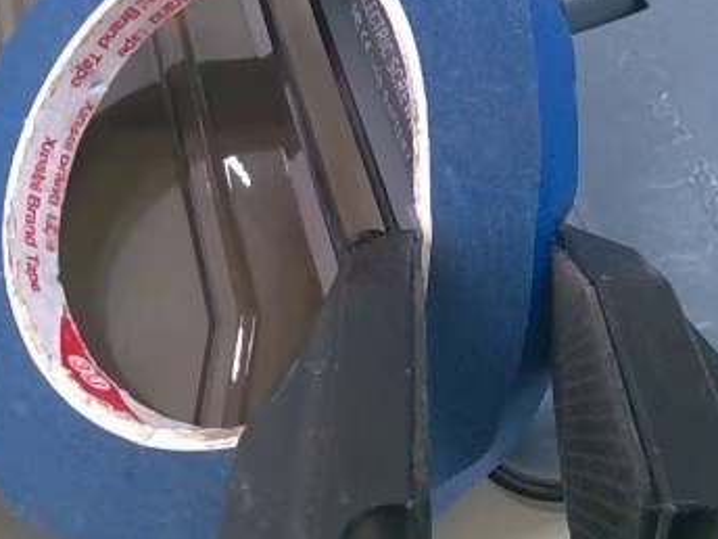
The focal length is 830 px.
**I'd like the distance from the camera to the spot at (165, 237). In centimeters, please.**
That's 15.2 cm.

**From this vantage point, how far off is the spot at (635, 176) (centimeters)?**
About 11.9 cm.

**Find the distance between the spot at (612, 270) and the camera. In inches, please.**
I'd estimate 3.1 in.

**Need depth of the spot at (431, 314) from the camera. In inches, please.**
That's 3.7 in.

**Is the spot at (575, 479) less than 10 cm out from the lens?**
Yes.

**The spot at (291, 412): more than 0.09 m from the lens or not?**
No.

